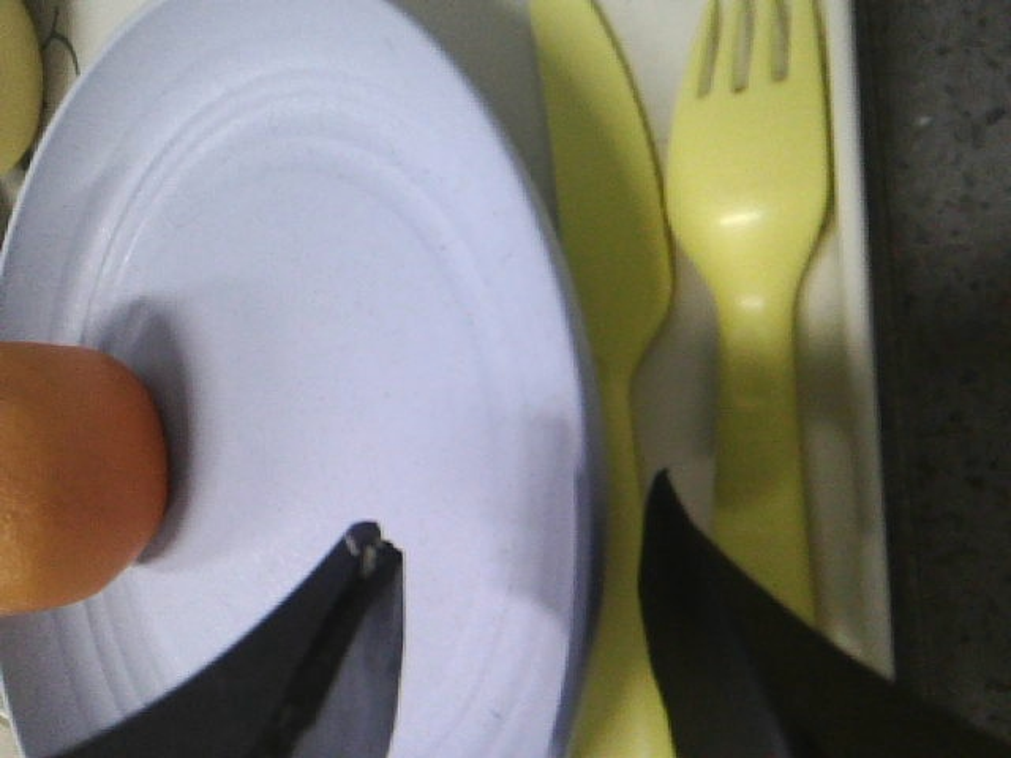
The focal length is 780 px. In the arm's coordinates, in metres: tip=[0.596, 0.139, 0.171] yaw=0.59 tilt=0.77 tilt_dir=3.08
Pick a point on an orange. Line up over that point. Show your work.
Orange: at (82, 441)
Where the gripper would land: (592, 554)
Gap right in the image ≈ -0.127 m
Gap up in the image ≈ 0.021 m
Image right, in the arm's axes = (cos(yaw), sin(yaw)) = (cos(0.59), sin(0.59)) = (0.831, 0.556)
Image up, in the arm's axes = (-sin(yaw), cos(yaw)) = (-0.556, 0.831)
Move = gap right · image right + gap up · image up = -0.127 · (0.831, 0.556) + 0.021 · (-0.556, 0.831) = (-0.117, -0.053) m
New position = tip + move = (0.596, 0.139) + (-0.117, -0.053) = (0.479, 0.086) m
Length of the move = √((-0.117)² + (-0.053)²) = 0.128 m
Lined up to begin with (within 0.02 m)? 0.128 ≥ 0.02, so no
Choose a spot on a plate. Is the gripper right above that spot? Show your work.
Plate: at (278, 209)
Where the gripper would land: (592, 554)
Gap right in the image ≈ -0.095 m
Gap up in the image ≈ 0.079 m
Image right, in the arm's axes = (cos(yaw), sin(yaw)) = (cos(0.59), sin(0.59)) = (0.831, 0.556)
Image up, in the arm's axes = (-sin(yaw), cos(yaw)) = (-0.556, 0.831)
Move = gap right · image right + gap up · image up = -0.095 · (0.831, 0.556) + 0.079 · (-0.556, 0.831) = (-0.123, 0.013) m
New position = tip + move = (0.596, 0.139) + (-0.123, 0.013) = (0.473, 0.152) m
Length of the move = √((-0.123)² + 0.013²) = 0.124 m
Lined up (within 0.02 m)? 0.124 ≥ 0.02, so no
